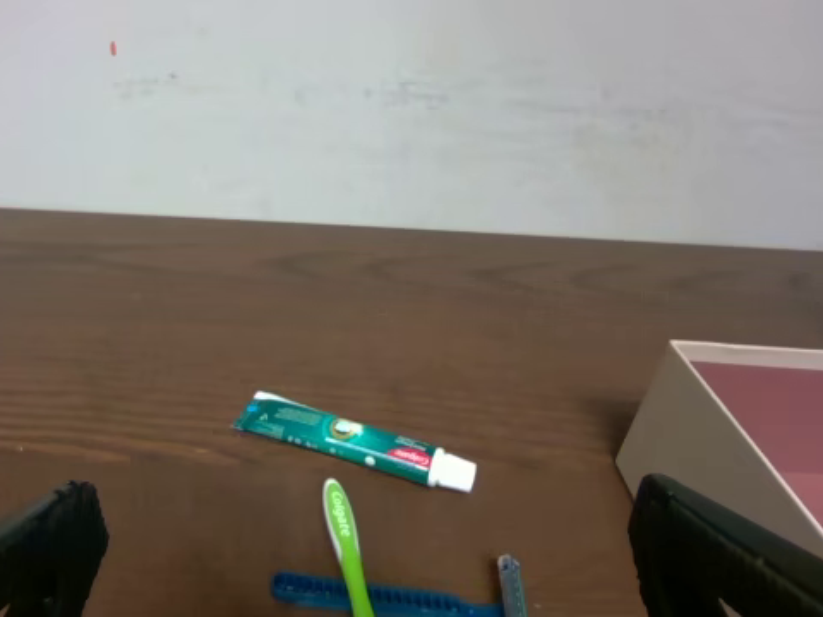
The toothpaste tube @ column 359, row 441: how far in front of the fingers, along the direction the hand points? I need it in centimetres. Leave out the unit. 18.1
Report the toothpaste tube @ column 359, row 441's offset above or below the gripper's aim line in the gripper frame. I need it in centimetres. down 13.4
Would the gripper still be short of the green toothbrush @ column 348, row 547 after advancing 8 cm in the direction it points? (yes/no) Yes.
